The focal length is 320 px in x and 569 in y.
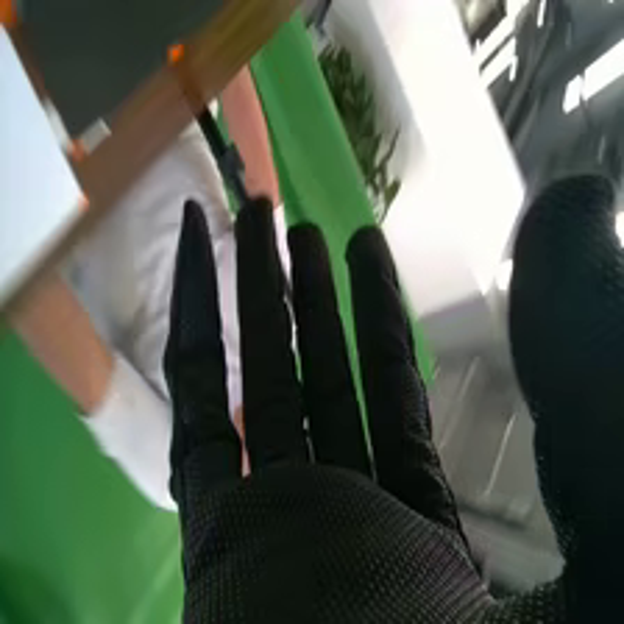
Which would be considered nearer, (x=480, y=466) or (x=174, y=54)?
(x=174, y=54)

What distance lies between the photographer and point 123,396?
62.3cm

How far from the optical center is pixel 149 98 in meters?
0.354

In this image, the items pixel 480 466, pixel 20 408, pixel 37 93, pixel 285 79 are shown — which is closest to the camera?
pixel 37 93

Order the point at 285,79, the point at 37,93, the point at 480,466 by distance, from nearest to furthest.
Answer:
the point at 37,93 < the point at 285,79 < the point at 480,466

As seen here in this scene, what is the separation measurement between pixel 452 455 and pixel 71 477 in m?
2.561

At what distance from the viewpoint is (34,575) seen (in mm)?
959

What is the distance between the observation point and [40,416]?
959 millimetres

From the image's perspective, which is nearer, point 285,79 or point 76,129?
point 76,129

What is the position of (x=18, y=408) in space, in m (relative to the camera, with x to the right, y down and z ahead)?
(-0.888, 0.165, 0.935)

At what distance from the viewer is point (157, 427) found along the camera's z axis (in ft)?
2.160

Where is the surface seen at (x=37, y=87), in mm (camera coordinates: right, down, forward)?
(-205, -92, 231)

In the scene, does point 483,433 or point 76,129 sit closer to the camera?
point 76,129

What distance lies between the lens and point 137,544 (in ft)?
3.578

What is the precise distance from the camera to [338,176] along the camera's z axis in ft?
4.818

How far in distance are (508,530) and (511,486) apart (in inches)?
7.99

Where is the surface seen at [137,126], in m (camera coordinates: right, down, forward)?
(-0.207, -0.120, 0.365)

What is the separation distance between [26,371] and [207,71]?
0.934 metres

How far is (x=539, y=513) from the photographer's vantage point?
6.779ft

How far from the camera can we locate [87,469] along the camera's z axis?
101.6cm

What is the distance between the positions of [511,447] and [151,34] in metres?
2.753

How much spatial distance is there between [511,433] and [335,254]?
1.850 m

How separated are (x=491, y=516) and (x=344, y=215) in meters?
1.735
